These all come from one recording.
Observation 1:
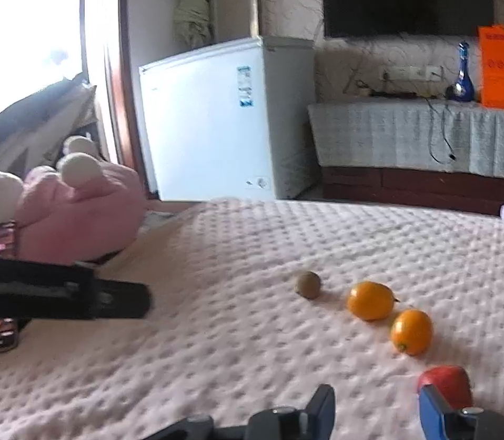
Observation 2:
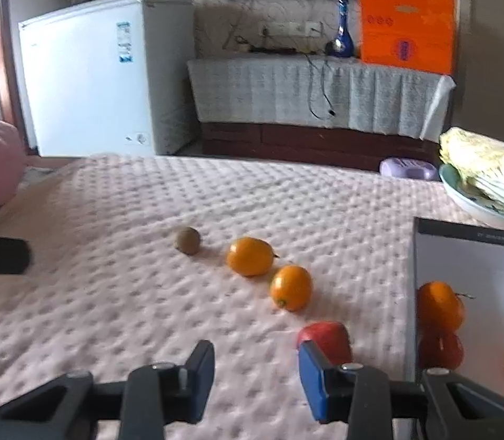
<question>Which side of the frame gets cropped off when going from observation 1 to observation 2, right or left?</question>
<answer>left</answer>
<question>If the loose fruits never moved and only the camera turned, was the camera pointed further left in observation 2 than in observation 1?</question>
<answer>no</answer>
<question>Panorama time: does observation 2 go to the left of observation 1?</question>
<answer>no</answer>
